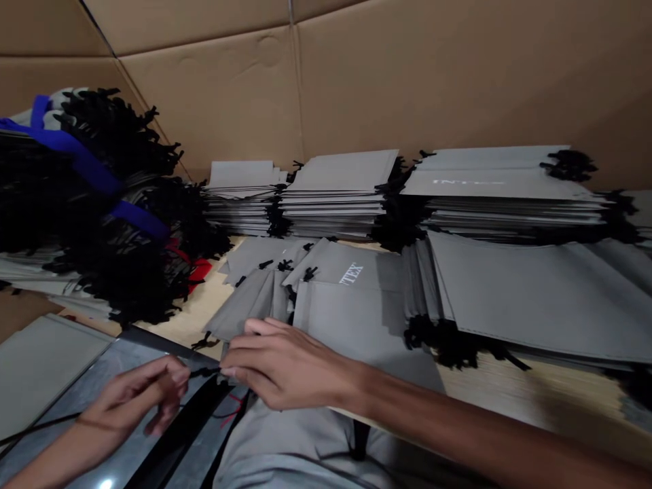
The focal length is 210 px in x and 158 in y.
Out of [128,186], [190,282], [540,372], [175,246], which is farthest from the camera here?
[190,282]

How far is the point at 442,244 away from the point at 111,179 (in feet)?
1.45

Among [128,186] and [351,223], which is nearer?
[128,186]

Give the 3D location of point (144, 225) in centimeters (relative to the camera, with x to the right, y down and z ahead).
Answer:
(-26.3, -3.7, 25.7)

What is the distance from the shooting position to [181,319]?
1.021 ft

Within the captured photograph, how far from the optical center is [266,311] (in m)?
0.31

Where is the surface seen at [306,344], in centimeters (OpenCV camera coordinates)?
(-2.5, 15.3, 25.0)

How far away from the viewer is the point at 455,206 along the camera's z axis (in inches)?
14.57

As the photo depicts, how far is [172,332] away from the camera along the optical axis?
0.960 feet

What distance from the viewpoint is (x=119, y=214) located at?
0.22m

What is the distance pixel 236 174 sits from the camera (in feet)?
1.71

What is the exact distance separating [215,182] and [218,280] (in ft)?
1.16

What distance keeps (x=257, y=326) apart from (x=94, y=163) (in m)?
0.31

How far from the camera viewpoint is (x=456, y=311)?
0.852ft

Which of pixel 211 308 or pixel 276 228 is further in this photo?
pixel 276 228

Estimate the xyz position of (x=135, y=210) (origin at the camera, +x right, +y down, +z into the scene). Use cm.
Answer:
(-26.5, -6.4, 24.4)

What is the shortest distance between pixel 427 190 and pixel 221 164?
0.49 meters

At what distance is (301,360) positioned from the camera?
21.7cm

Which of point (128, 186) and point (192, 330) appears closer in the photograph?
point (128, 186)

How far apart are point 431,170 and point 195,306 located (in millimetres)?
532

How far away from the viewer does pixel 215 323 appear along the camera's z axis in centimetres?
28.1

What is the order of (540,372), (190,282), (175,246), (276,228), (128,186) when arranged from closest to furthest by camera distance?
(128,186) < (540,372) < (175,246) < (190,282) < (276,228)

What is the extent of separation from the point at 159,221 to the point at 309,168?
1.149 feet
